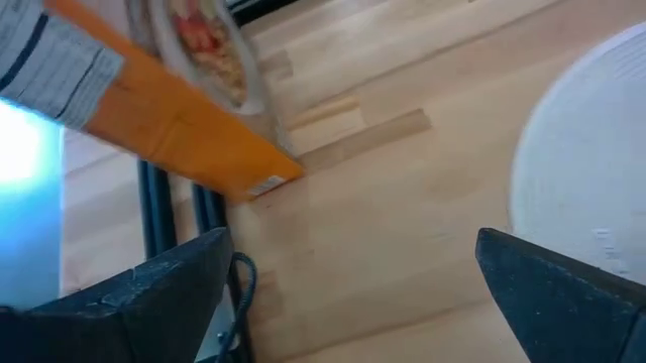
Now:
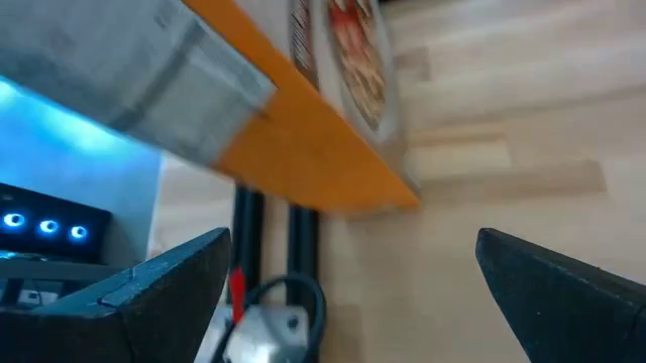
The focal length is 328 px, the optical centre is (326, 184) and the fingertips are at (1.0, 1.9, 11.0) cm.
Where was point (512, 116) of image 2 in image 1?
[359, 89]
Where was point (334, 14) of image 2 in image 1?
[179, 22]
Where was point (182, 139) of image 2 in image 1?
[49, 101]
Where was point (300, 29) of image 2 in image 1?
[141, 26]
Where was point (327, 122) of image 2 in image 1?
[176, 89]
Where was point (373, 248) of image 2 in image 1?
[275, 219]
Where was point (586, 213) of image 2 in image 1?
[423, 147]
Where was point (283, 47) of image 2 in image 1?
[125, 29]
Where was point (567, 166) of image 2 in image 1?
[404, 116]
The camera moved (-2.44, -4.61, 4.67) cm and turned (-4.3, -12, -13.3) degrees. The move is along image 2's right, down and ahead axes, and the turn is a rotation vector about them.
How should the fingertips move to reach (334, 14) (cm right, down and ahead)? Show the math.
In image 1: (179, 22)
Lens distortion: small
Corrected for the turn = (179, 22) rotated by (4.3, 12, 13.3) degrees = (293, -21)
Parallax in x = 293 - 334 = -41 px
Pixels from centre = 293 - 326 = -33 px
Depth = (focal length · move right - pixels from centre · move ahead) / parallax = (328 · (-2.44) - (-33) · 4.67) / (-41) = (-800.32 - (-154.11)) / (-41) = -646.21 / (-41) = 15.8 cm
Right of the camera = (x - centre x) · depth / focal length = (334 - 326) · 15.8 / 328 = 0.4 cm
Down from the camera = (y - centre y) · depth / focal length = (14 - 184) · 15.8 / 328 = -8.2 cm
Offset = (right, down, depth) - fingertips = (0.4, -8.2, 15.8) - (1.0, 1.9, 11.0) = (-0.6, -10.1, 4.8) cm
If I closed now, would that point be between the fingertips? no
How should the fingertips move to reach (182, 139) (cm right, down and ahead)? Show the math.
In image 1: (49, 101)
Lens distortion: small
Corrected for the turn = (49, 101) rotated by (4.3, 12, 13.3) degrees = (169, 39)
Parallax in y = 39 - 139 = -100 px
Pixels from centre = 39 - 184 = -145 px
Depth = (focal length · move down - pixels from centre · move ahead) / parallax = (328 · (-4.61) - (-145) · 4.67) / (-100) = (-1512.08 - (-677.15)) / (-100) = -834.93 / (-100) = 8.3 cm
Right of the camera = (x - centre x) · depth / focal length = (182 - 326) · 8.3 / 328 = -3.6 cm
Down from the camera = (y - centre y) · depth / focal length = (139 - 184) · 8.3 / 328 = -1.1 cm
Offset = (right, down, depth) - fingertips = (-3.6, -1.1, 8.3) - (1.0, 1.9, 11.0) = (-4.6, -3.0, -2.7) cm
If I closed now, would that point be between the fingertips? no
